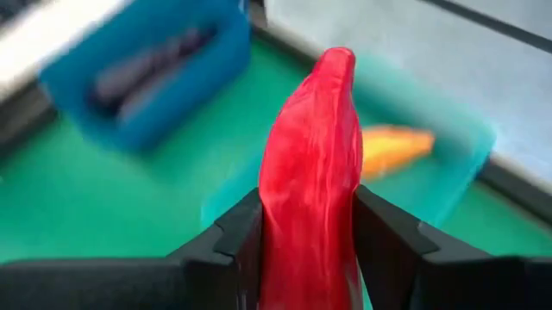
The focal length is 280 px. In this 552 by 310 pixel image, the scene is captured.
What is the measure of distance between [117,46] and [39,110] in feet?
0.436

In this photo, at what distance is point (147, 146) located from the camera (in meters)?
0.292

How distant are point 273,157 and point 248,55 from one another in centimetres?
25.3

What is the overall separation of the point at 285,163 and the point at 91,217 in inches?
10.48

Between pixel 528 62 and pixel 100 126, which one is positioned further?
pixel 528 62

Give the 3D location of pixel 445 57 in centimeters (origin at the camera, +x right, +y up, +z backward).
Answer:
(76.0, 43.6, -123.5)

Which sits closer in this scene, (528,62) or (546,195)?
(546,195)

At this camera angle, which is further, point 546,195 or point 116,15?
point 116,15

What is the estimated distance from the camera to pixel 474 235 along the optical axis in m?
0.230

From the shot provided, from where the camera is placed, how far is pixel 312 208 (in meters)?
0.082

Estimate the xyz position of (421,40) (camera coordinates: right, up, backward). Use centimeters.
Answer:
(67.6, 53.2, -128.2)

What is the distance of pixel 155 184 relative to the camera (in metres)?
0.277

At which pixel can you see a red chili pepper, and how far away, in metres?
[312,172], 0.085 metres

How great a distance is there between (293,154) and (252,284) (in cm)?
4.0

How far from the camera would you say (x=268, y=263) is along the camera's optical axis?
8.4cm

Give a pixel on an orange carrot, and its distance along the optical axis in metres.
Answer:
[392, 147], 0.250 metres

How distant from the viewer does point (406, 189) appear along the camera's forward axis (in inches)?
9.64

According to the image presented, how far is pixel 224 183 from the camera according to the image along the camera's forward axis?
269mm

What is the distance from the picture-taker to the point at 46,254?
263mm
